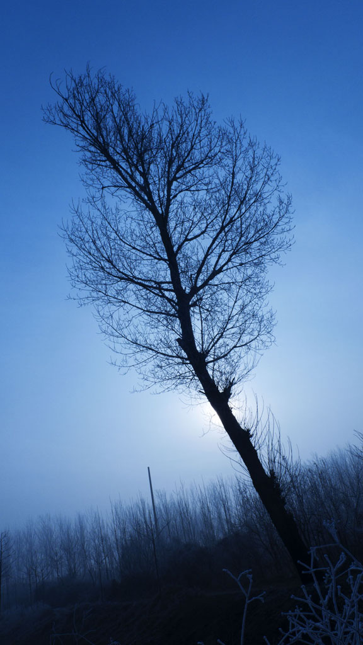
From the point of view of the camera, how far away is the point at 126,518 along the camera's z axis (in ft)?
117

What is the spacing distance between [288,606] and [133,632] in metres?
6.66

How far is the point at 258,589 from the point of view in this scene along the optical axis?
8891mm

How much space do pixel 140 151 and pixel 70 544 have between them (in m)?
43.3

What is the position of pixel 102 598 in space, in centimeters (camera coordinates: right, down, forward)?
(-366, 1277, 1917)

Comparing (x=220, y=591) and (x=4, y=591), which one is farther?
(x=4, y=591)

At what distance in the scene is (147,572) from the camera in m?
20.7

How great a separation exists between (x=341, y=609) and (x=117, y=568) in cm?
2705

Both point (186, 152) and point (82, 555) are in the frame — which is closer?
point (186, 152)

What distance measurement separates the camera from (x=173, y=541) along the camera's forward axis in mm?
25094

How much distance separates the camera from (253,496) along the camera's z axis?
11.6 metres

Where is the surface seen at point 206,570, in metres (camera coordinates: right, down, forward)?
(0.97, 9.71, 16.20)

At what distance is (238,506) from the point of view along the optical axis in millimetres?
18172

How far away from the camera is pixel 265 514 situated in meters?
11.0

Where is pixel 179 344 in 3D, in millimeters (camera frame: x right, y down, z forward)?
(-25, 355, 6562)

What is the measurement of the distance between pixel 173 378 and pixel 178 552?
16.3 meters

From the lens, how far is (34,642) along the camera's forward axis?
1568 cm

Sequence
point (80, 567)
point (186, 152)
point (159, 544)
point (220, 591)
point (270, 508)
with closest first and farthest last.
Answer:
point (270, 508)
point (186, 152)
point (220, 591)
point (159, 544)
point (80, 567)

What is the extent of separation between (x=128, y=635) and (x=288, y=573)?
5.16 m

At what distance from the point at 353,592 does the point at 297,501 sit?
29.9 ft

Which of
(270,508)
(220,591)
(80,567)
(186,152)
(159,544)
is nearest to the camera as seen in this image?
(270,508)

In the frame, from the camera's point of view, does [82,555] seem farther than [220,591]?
Yes

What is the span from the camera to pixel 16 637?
1762 centimetres
